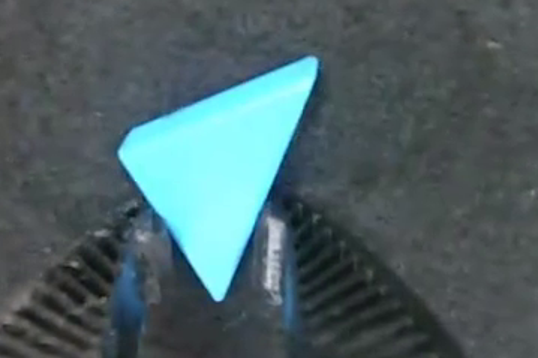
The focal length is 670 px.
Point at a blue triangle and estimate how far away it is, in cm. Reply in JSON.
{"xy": [206, 162], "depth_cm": 11.0}
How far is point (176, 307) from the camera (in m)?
0.129
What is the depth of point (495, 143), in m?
0.102
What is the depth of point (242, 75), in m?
0.103
